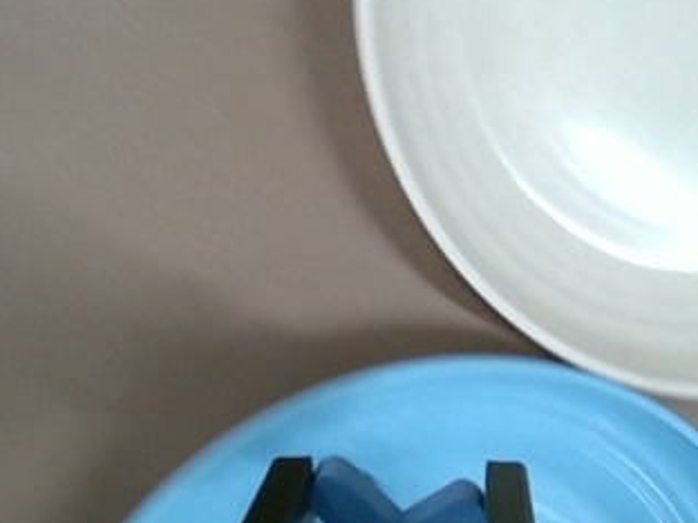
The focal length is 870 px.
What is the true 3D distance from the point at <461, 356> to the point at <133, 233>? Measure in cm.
8.9

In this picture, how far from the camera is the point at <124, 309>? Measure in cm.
21.9

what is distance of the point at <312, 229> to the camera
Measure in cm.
22.2

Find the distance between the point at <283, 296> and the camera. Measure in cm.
22.3

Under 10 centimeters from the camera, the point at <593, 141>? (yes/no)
No.

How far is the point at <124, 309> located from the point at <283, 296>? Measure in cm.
3.8

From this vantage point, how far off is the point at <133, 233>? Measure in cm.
21.7

